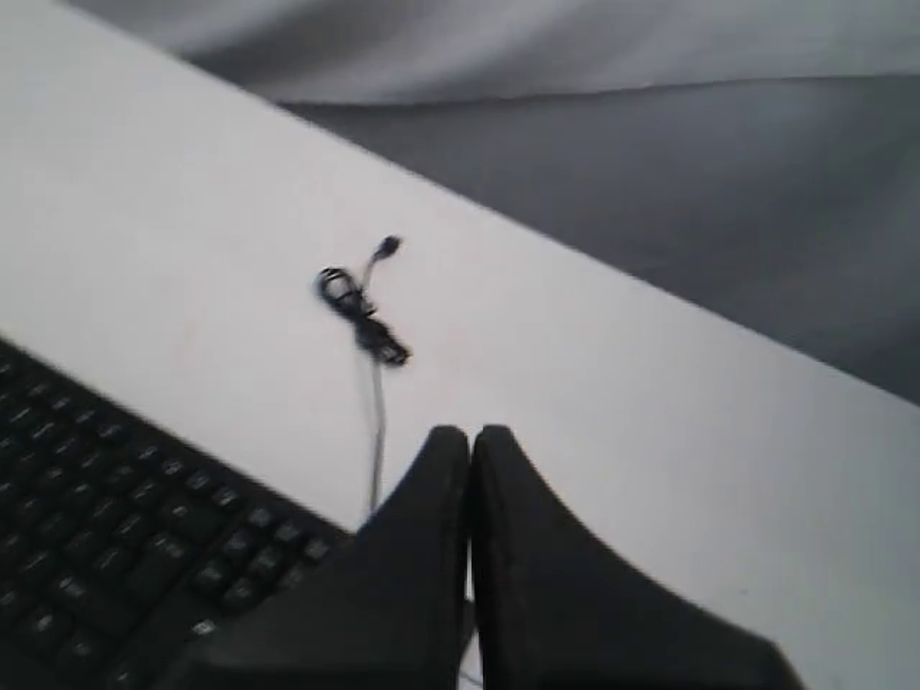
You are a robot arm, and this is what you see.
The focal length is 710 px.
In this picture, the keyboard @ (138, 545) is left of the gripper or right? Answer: left
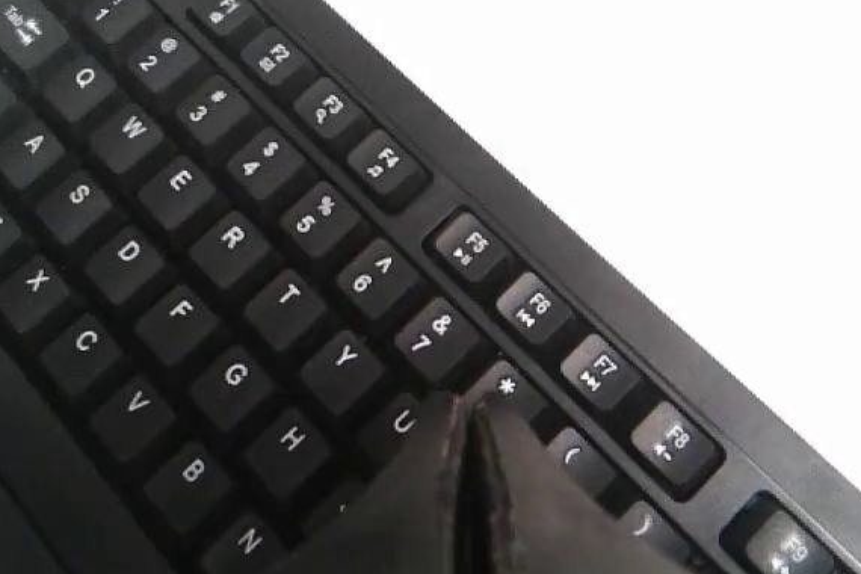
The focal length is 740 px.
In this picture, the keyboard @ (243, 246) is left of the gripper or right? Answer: left
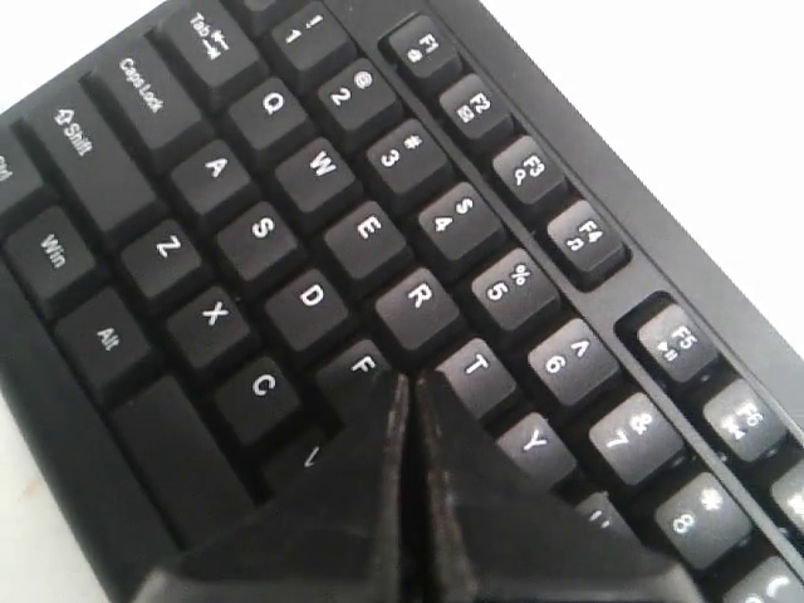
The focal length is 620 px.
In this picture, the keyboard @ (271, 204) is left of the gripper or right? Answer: left
